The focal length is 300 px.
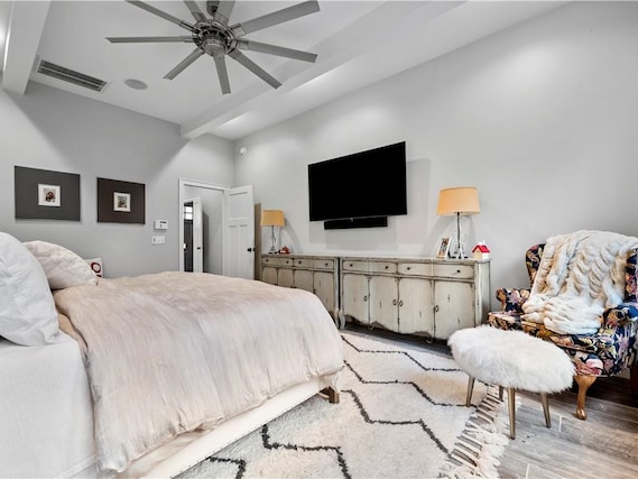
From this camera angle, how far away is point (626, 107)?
2422 millimetres

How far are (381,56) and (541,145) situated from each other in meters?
1.75

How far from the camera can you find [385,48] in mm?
3012

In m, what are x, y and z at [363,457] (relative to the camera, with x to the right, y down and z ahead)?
(0.21, 1.05, 1.47)

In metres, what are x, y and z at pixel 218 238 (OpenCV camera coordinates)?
(-2.00, -0.02, 5.82)

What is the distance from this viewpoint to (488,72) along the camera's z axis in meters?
3.02

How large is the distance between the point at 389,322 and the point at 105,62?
159 inches

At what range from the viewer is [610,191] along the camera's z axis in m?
2.47

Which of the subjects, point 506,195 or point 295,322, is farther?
point 506,195

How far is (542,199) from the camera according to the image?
2.74m

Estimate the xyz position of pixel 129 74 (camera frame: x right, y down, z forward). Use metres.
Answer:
(-2.15, -1.86, 3.29)

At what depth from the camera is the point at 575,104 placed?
2.60 meters

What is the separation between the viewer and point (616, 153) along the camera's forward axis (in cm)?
245

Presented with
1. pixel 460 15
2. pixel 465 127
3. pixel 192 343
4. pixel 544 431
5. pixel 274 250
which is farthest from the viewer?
pixel 274 250

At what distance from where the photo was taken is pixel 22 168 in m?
3.21

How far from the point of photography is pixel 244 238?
511cm

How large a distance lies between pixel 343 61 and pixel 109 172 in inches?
130

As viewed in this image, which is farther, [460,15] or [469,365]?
[460,15]

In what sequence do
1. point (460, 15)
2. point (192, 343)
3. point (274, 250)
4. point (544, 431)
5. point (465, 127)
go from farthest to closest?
point (274, 250)
point (465, 127)
point (460, 15)
point (544, 431)
point (192, 343)

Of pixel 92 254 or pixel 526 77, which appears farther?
pixel 92 254

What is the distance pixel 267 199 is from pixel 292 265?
1.44m

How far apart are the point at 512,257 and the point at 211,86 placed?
150 inches

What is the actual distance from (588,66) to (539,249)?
1518mm
